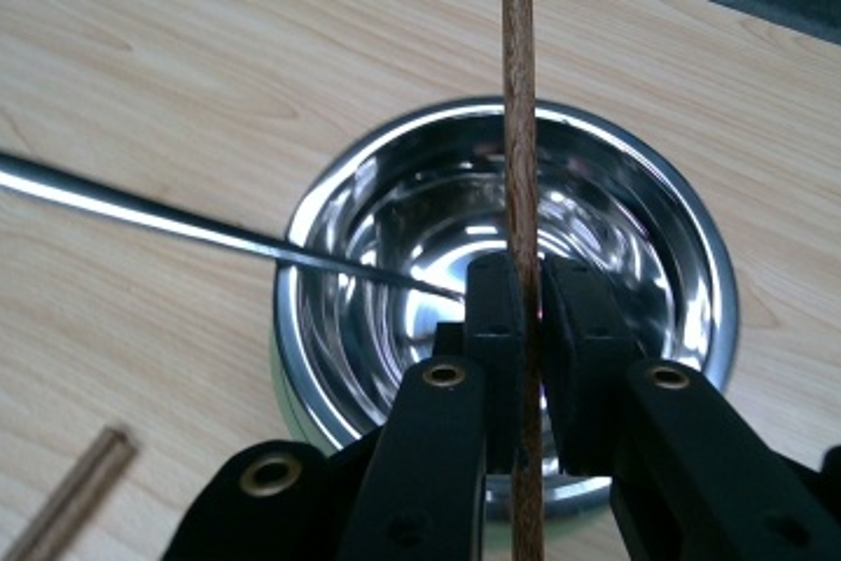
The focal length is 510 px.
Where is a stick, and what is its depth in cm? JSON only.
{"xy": [101, 461], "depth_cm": 16.9}
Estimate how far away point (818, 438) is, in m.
0.187
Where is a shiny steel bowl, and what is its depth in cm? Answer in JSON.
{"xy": [400, 206], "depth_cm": 18.4}
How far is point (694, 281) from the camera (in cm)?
15.9
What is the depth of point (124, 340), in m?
0.192
